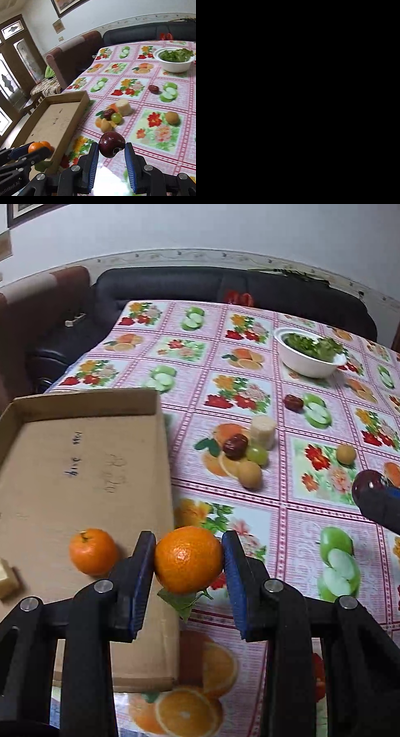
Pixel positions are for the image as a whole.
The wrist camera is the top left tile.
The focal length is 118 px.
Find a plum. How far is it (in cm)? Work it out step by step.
Pixel: (112, 144)
Edges: (99, 152), (121, 135)
Span in pixels = sqrt((121 - 99)^2 + (152 - 135)^2) = 28 px
True span: about 2.8 cm
Depth = focal length * true span / span in pixels = 118 * 2.8 / 28 = 11.8 cm
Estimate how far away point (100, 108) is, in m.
0.329
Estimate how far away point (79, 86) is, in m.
0.472
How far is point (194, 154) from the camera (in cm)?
16.1
